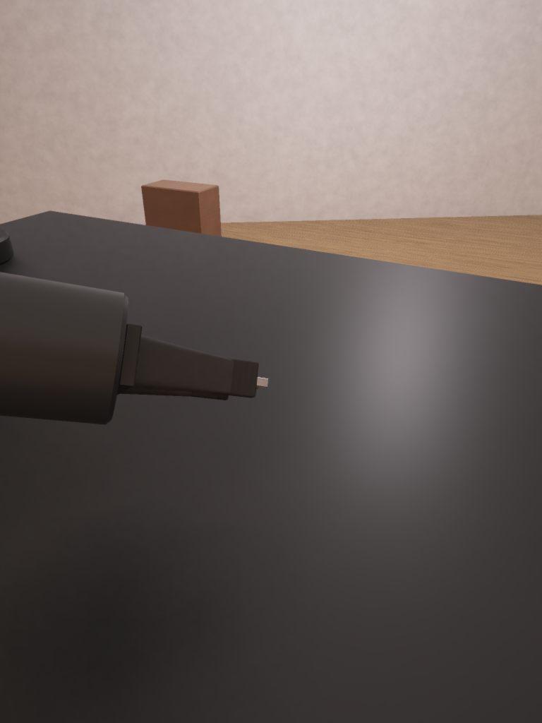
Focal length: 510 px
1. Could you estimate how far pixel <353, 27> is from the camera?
Approx. 9.7 ft.
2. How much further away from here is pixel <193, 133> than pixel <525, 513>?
Approx. 9.4 ft.
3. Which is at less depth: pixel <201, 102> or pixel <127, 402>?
Pixel <127, 402>.
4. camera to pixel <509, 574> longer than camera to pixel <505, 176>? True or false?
False.
